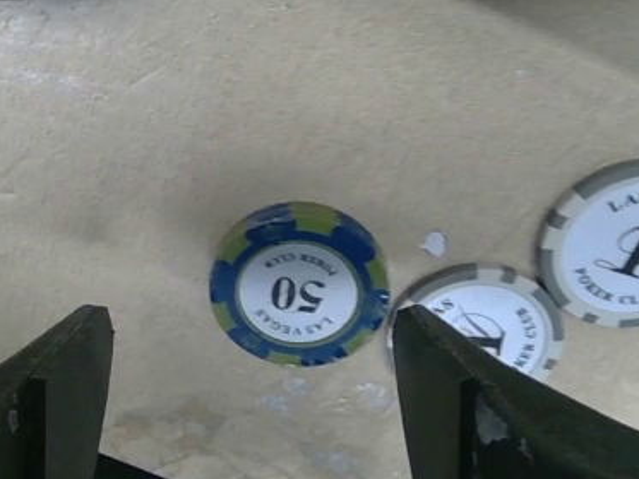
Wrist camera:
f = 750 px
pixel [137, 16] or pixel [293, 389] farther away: Pixel [293, 389]
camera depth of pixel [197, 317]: 17.5 cm
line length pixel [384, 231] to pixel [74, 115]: 7.0 cm
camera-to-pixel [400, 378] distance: 14.4 cm
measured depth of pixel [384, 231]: 16.4 cm
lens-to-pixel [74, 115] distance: 15.1 cm
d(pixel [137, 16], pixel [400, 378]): 8.6 cm
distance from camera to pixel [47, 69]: 14.7 cm
